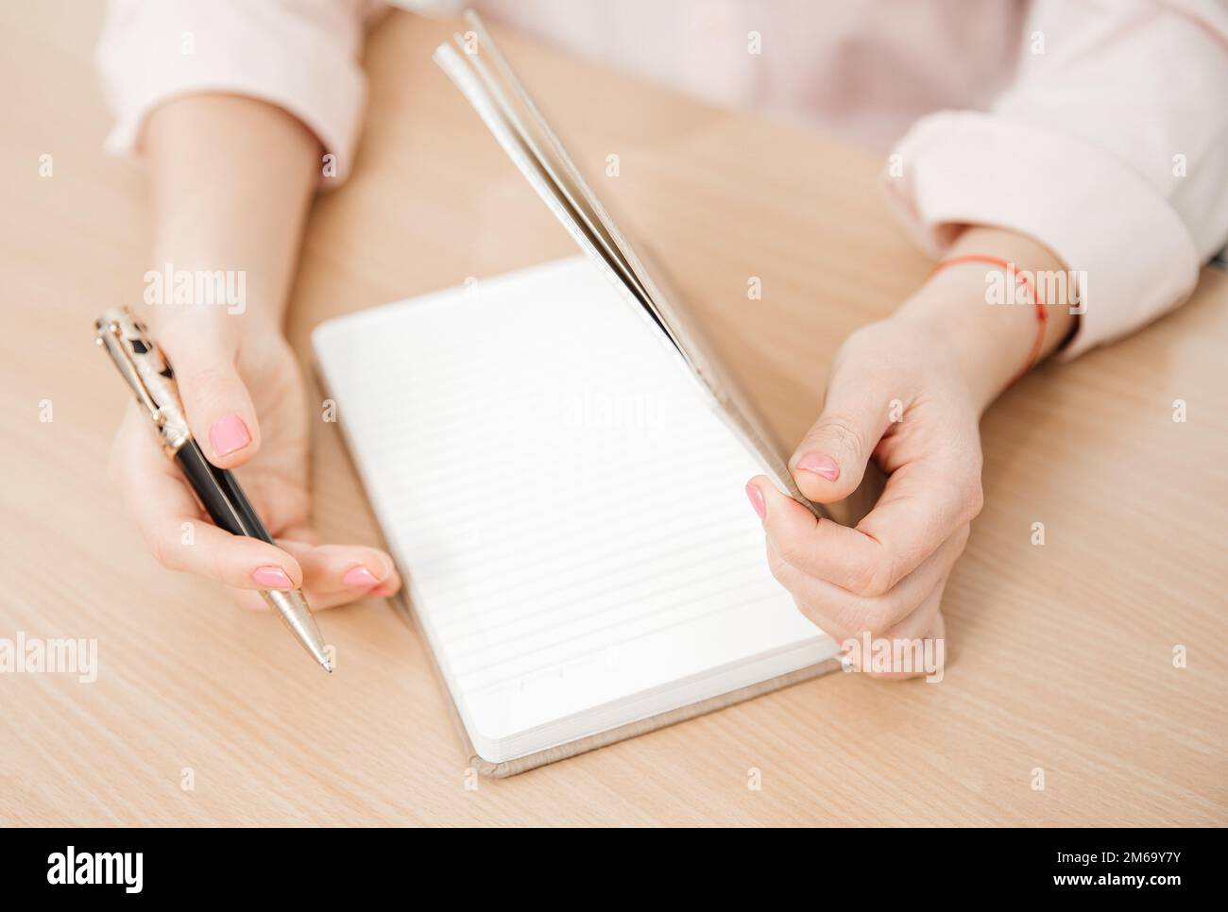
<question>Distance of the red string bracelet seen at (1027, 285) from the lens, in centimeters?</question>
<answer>53.9 cm</answer>
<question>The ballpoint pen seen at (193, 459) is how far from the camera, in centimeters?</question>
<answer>47.2 cm</answer>
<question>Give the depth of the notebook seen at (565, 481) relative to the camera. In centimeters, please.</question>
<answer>49.8 cm</answer>
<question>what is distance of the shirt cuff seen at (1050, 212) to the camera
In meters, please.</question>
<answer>0.544 m</answer>
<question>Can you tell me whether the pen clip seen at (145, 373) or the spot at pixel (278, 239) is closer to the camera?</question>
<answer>The pen clip seen at (145, 373)</answer>
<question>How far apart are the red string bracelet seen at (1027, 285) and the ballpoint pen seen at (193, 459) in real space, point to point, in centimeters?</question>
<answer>29.9 cm</answer>
